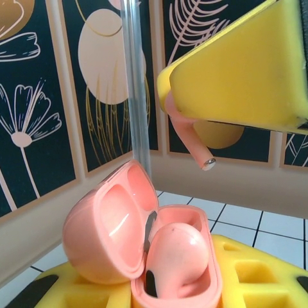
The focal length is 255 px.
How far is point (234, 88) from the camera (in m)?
0.071
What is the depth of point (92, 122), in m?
0.673
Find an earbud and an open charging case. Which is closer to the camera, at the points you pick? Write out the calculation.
Earbud: pixel (190, 138), depth ≈ 9.0 cm
Open charging case: pixel (139, 247), depth ≈ 6.8 cm
Comparison: 6.8 < 9.0
Closer: open charging case
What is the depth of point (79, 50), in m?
0.606
